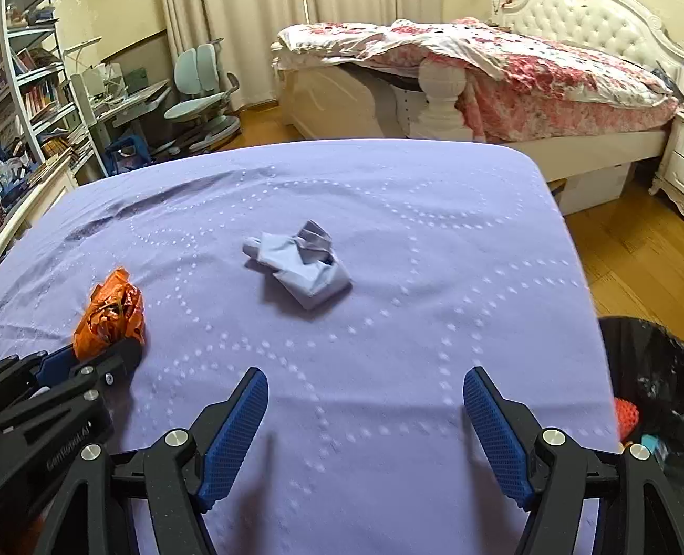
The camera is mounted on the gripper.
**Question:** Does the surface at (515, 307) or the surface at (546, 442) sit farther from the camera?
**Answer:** The surface at (515, 307).

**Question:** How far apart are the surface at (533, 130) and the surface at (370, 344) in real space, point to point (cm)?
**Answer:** 83.1 centimeters.

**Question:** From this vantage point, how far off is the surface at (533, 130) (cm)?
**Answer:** 67.7 centimeters.

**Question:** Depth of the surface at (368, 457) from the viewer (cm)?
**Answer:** 10.9 centimeters.

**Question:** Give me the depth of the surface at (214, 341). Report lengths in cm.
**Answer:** 16.0 centimeters.

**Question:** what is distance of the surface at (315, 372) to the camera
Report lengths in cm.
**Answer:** 13.9 centimeters.

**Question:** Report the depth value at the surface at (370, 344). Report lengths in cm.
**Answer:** 14.4 centimeters.

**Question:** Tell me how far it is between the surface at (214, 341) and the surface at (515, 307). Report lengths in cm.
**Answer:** 15.5 centimeters.

